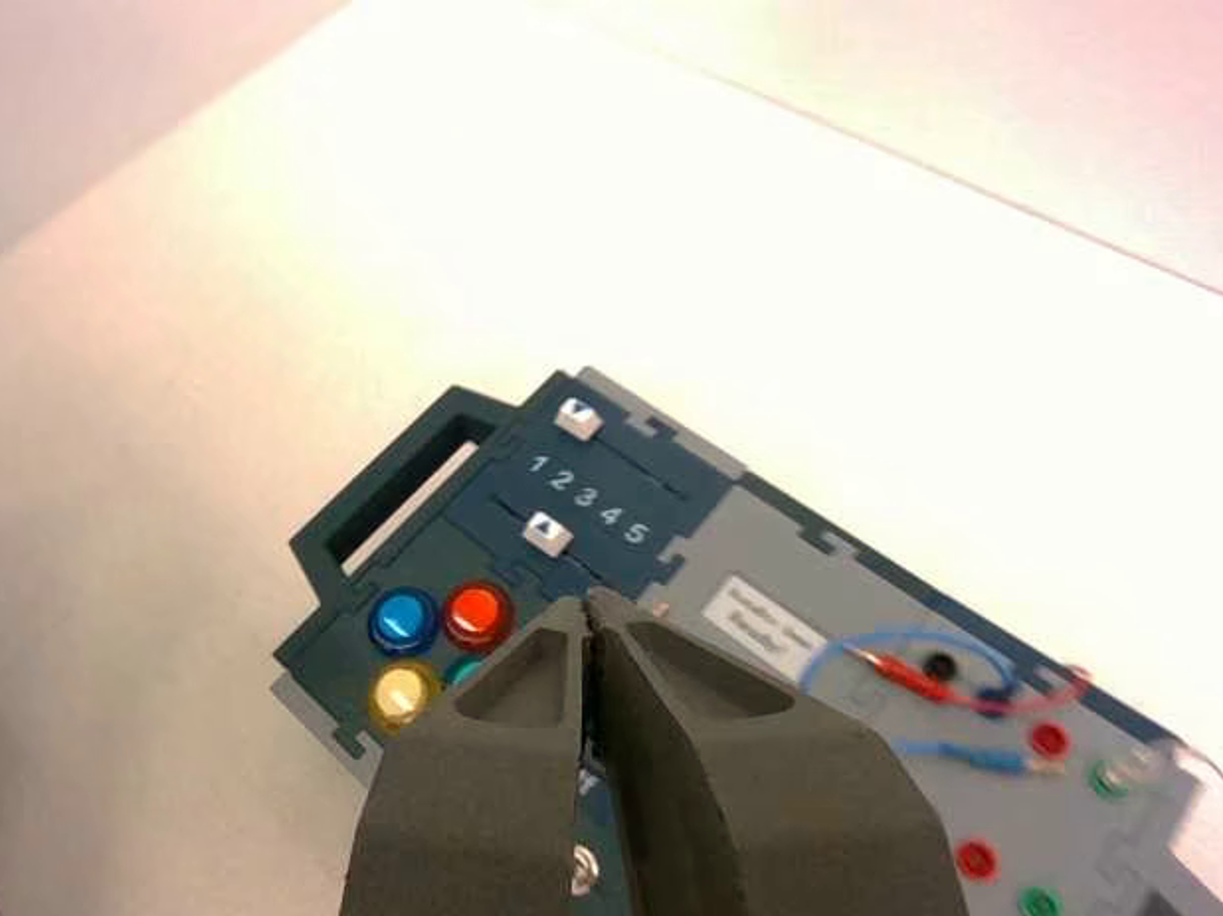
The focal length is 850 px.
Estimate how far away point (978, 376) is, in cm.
50.5
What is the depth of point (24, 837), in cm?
43.4
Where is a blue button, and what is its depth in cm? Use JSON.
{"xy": [404, 614], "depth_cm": 36.9}
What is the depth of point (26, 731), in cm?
46.3
